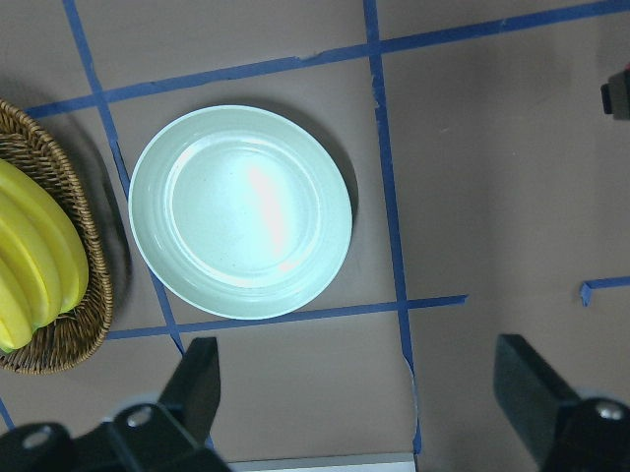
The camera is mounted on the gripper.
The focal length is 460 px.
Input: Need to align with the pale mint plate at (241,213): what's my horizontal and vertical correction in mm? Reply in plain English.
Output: Needs 91 mm to the left and 3 mm up to point at the pale mint plate.
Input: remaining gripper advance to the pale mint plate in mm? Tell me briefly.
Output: 264 mm or so.
